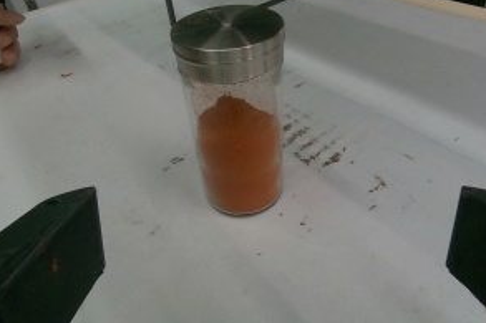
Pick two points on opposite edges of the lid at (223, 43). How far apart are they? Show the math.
Physical size ≈ 4.4 cm
Opposite edges: (173, 43), (282, 43)
Size in pixels = 282 - 173 = 109 px
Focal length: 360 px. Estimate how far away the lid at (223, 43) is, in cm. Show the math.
Distance = focal length × physical size / size in pixels = 360 × 4.4 / 109 = 14.5 cm
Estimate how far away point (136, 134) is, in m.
0.27
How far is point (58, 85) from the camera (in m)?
0.34
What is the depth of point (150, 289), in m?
0.18
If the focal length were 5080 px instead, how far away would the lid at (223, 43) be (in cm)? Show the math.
Distance = focal length × physical size / size in pixels = 5080 × 4.4 / 109 = 205.1 cm
